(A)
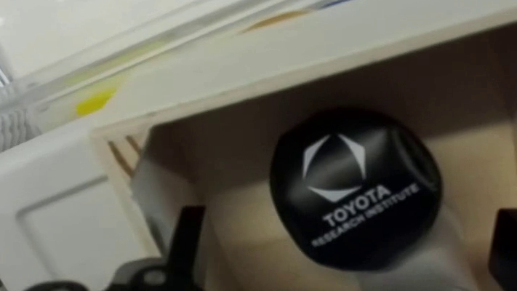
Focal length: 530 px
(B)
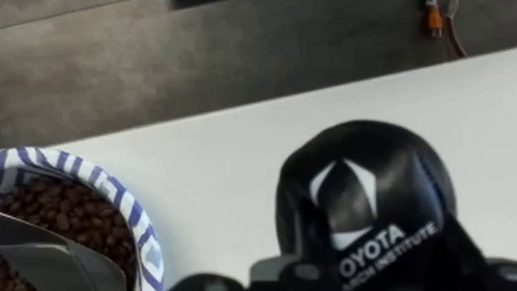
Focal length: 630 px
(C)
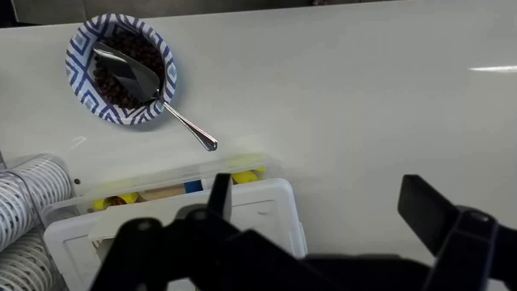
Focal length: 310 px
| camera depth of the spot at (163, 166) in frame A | 182 millimetres. |
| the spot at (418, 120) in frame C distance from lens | 513 millimetres. |
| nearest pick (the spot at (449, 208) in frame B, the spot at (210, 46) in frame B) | The spot at (449, 208) in frame B. |
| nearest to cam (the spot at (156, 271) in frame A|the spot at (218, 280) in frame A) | The spot at (156, 271) in frame A. |
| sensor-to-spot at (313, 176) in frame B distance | 160 millimetres. |
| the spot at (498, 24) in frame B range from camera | 1226 millimetres. |
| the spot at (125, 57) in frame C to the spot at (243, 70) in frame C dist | 170 millimetres. |
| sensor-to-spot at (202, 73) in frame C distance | 480 millimetres. |
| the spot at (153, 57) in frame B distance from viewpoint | 1258 millimetres. |
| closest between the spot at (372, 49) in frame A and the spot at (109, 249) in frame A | The spot at (372, 49) in frame A. |
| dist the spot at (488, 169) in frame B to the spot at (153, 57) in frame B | 954 millimetres. |
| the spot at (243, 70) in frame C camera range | 482 millimetres. |
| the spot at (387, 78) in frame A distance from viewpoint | 201 millimetres. |
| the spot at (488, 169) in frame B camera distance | 391 millimetres. |
